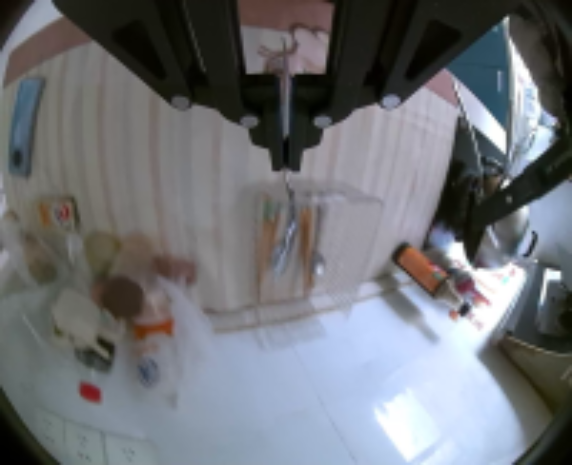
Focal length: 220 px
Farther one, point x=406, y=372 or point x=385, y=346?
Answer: point x=385, y=346
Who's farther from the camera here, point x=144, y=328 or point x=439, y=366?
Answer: point x=439, y=366
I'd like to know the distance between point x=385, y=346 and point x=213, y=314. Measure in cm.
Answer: approximately 31.6 cm
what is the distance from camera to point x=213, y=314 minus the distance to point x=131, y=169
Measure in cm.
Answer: approximately 12.0 cm
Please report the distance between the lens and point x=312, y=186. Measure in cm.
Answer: approximately 33.8 cm
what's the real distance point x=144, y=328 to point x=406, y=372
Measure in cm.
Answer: approximately 40.6 cm
